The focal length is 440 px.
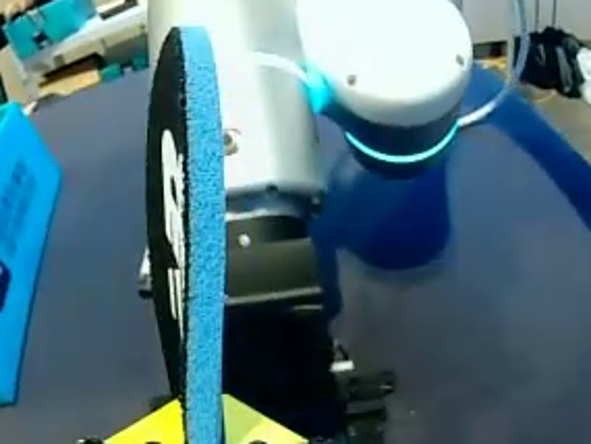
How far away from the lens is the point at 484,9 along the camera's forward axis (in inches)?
76.31

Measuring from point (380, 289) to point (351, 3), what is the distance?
0.22m

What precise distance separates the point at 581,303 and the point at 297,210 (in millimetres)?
270

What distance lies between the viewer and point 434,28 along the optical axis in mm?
231

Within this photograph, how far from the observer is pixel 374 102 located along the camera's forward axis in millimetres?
242

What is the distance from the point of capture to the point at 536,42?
1.88 metres

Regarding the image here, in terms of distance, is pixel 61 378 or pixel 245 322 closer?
pixel 245 322

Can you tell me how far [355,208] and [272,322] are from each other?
25.2cm

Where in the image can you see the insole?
(189, 241)

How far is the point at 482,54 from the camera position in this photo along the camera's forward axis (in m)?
2.12

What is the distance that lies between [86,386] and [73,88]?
58.78 inches

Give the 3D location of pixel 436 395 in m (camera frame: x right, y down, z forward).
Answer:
(0.106, 0.122, 0.289)

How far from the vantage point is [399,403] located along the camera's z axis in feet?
0.95

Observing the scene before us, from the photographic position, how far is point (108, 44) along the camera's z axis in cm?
149.3

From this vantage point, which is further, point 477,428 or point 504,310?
point 504,310

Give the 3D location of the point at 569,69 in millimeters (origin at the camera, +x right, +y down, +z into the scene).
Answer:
(1405, -739, 1787)

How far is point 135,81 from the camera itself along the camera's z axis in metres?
0.77
